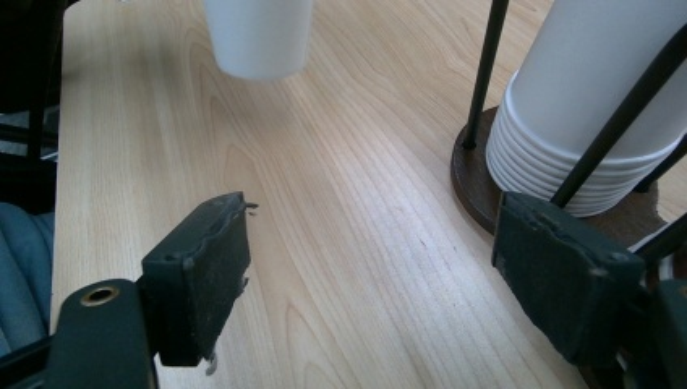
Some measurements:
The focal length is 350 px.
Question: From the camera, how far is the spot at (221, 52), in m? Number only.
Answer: 0.20

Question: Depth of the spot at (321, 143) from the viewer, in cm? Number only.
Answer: 25

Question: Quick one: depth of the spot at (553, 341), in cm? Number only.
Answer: 7

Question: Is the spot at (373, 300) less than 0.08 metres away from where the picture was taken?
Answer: no

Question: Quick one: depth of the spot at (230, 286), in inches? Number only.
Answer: 3

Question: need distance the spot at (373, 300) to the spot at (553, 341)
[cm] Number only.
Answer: 11

